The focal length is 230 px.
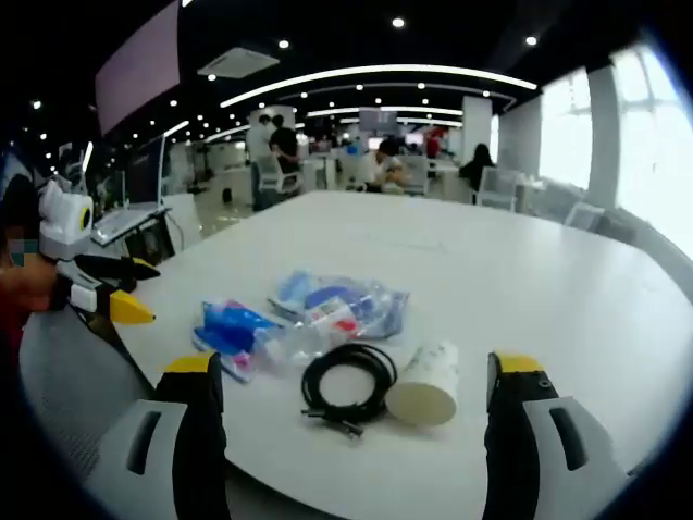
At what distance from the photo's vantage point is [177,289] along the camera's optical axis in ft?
1.34

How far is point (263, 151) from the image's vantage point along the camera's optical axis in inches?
120.92

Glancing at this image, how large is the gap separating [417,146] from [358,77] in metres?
2.14

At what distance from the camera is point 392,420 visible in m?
0.20

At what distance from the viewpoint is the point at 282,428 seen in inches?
7.41

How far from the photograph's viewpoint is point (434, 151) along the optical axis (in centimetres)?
480.0

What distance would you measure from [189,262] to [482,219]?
3.388 ft

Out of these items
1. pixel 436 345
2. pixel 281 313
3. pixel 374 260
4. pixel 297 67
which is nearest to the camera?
pixel 436 345

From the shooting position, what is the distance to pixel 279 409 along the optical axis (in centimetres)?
20.9

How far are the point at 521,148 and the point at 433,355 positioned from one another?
5.48 m

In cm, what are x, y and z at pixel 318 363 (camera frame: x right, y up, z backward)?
(-3.5, -12.7, -26.1)

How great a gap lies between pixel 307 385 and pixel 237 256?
427 mm

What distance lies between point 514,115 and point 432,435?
244.61 inches

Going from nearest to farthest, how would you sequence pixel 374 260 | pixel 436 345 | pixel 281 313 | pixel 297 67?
1. pixel 436 345
2. pixel 281 313
3. pixel 374 260
4. pixel 297 67

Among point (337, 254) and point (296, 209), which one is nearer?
point (337, 254)

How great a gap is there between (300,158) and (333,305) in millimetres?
3617

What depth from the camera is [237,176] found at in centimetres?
436.8

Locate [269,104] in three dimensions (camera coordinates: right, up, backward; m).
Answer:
(-1.967, 3.879, -4.627)

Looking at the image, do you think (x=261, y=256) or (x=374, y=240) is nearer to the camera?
(x=261, y=256)

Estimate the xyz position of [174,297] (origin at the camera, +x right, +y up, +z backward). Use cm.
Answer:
(-36.4, -8.1, -38.6)

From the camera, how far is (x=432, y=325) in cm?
32.4

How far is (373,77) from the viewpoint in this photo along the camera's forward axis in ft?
12.79
